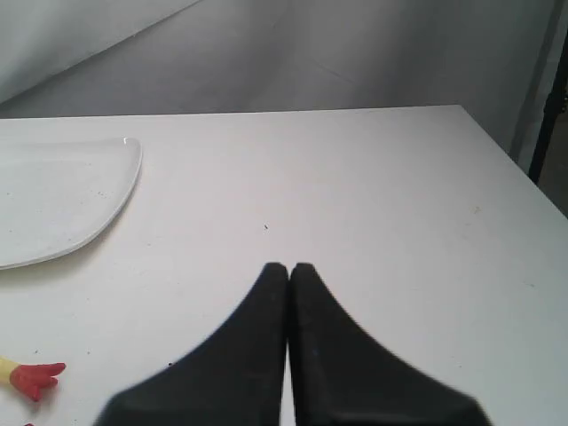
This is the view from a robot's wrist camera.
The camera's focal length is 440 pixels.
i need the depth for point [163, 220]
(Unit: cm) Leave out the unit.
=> 43.9
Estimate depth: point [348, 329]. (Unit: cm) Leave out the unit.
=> 8.1
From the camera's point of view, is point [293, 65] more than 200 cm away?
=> no
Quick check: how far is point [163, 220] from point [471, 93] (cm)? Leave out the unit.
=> 69.7
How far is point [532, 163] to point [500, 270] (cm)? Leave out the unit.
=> 62.1
